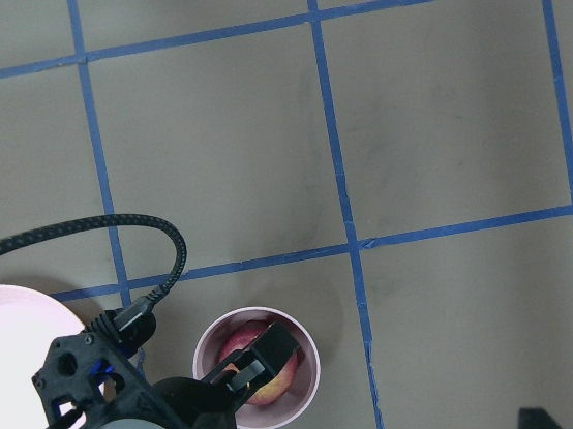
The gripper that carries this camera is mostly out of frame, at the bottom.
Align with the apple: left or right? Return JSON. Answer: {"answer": "left"}
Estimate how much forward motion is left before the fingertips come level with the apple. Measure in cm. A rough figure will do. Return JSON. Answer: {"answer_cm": 31}
